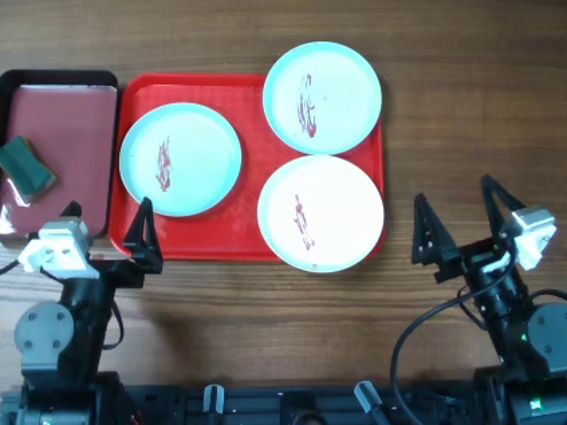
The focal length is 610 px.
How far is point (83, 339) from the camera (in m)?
0.617
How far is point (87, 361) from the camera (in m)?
0.652
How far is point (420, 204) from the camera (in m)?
0.698
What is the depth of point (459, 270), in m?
0.661
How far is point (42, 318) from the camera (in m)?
0.592
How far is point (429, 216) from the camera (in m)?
0.681
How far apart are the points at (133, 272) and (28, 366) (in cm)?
16.9
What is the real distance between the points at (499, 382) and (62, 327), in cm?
44.9
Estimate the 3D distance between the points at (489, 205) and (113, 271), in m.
0.449
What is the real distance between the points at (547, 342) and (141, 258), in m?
0.429
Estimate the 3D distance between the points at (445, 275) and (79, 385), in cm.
41.1
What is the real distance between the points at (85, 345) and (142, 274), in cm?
12.3
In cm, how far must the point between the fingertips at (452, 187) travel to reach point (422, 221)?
5.9
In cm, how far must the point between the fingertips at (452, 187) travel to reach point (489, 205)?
5.9
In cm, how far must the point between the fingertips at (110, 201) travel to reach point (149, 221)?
6.1
